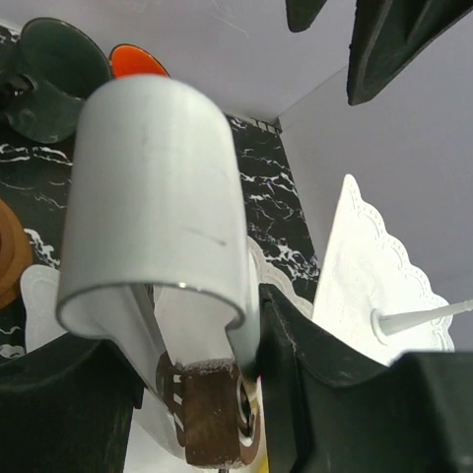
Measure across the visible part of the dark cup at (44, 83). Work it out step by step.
Actual span ≈ 11.7 cm
Edge pixels: (14, 129), (81, 31)
Span in pixels = √((81 - 14)² + (129 - 31)²) = 119 px
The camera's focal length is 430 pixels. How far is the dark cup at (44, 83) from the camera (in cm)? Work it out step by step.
Distance = focal length · actual span / span in pixels = 430 · 11.7 / 119 = 42.3 cm
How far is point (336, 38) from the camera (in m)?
0.69
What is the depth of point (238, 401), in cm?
11.6
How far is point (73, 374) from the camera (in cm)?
7.1
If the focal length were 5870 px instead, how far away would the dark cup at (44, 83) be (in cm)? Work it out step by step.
Distance = focal length · actual span / span in pixels = 5870 · 11.7 / 119 = 577.1 cm
